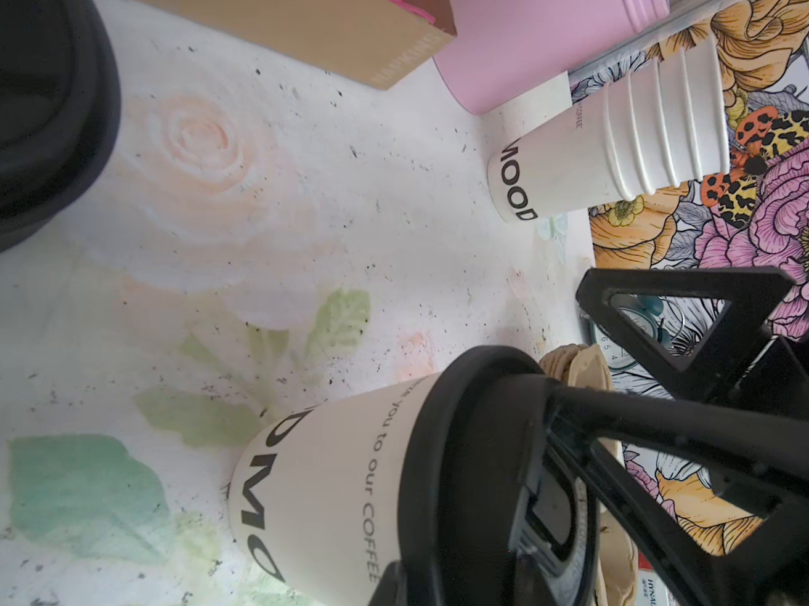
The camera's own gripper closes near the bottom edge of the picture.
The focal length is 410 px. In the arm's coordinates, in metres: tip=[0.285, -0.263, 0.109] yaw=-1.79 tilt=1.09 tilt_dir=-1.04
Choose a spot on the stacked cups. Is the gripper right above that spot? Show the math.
Stacked cups: pixel (607, 161)
Where the gripper would land: (269, 535)
Error right in the picture ≈ 0.210 m
Error up in the picture ≈ 0.221 m
Picture right, in the arm's axes = (cos(yaw), sin(yaw)) = (cos(-1.79), sin(-1.79)) = (-0.217, -0.976)
Picture up, in the arm's axes = (-sin(yaw), cos(yaw)) = (0.976, -0.217)
Move = error right × picture right + error up × picture up = 0.210 × (-0.217, -0.976) + 0.221 × (0.976, -0.217) = (0.170, -0.253) m
Goal = tip + move = (0.285, -0.263) + (0.170, -0.253) = (0.455, -0.516) m
Length of the move = √(0.170² + (-0.253)²) = 0.305 m
Lined up (within 0.02 m)? 0.305 ≥ 0.02, so no
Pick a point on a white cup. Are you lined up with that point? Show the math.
White cup: pixel (333, 493)
Where the gripper would land: (269, 535)
Error right in the picture ≈ -0.010 m (as if seen from straight overhead; perspective puts the point's pixel right of the landing spot)
Error up in the picture ≈ 0.017 m
Picture right, in the arm's axes = (cos(yaw), sin(yaw)) = (cos(-1.79), sin(-1.79)) = (-0.217, -0.976)
Picture up, in the arm's axes = (-sin(yaw), cos(yaw)) = (0.976, -0.217)
Move = error right × picture right + error up × picture up = -0.010 × (-0.217, -0.976) + 0.017 × (0.976, -0.217) = (0.019, 0.006) m
Goal = tip + move = (0.285, -0.263) + (0.019, 0.006) = (0.304, -0.257) m
Length of the move = √(0.019² + 0.006²) = 0.01992 m
Lined up (within 0.02 m)? 0.01992 < 0.02, so yes
